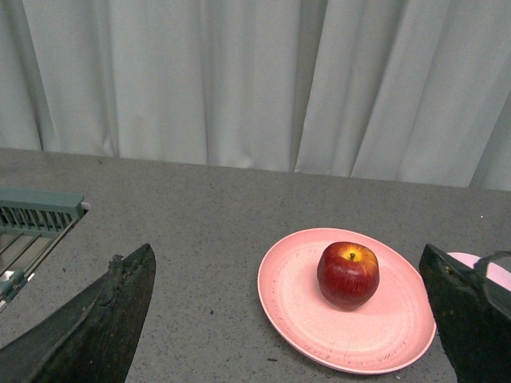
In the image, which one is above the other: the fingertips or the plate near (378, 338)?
In the image, the fingertips are above the plate near (378, 338).
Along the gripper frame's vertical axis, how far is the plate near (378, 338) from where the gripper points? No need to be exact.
The gripper-frame vertical offset from the gripper line to the plate near (378, 338) comes out to 27 cm down.
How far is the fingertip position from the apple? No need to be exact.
From the end effector fingertips to the apple it is 30 cm.
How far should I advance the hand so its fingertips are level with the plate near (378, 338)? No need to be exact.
Only counting the approach direction, the plate near (378, 338) is forward of the fingertip plane by 17 cm.
